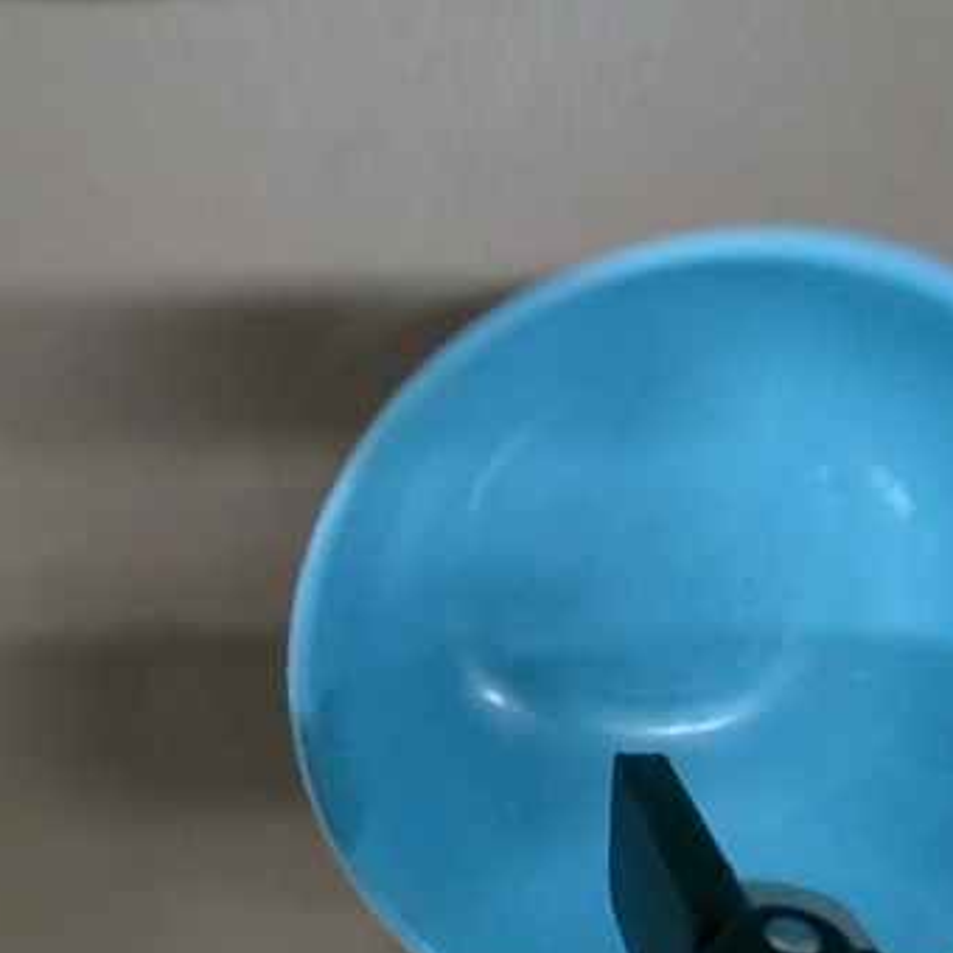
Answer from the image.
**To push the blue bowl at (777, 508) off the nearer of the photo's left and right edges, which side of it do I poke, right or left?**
left

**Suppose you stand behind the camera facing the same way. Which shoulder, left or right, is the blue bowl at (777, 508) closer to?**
right

